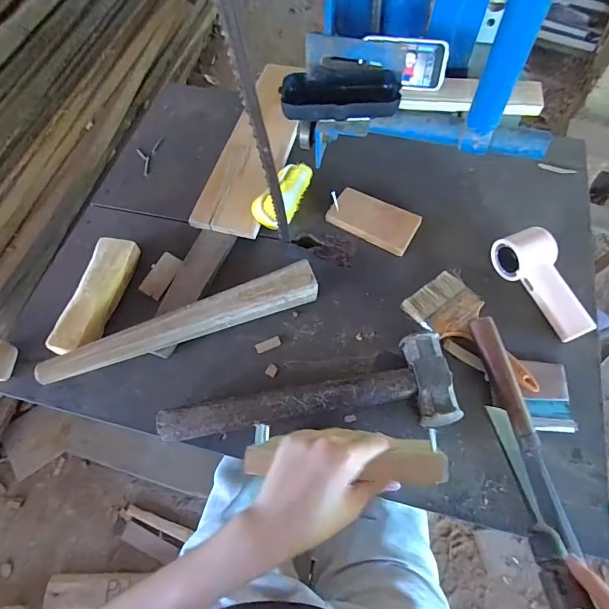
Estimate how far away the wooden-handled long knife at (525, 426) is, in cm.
47.5
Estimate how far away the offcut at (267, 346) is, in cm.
56.0
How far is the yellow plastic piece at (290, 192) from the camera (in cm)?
63.3
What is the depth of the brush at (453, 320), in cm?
54.8
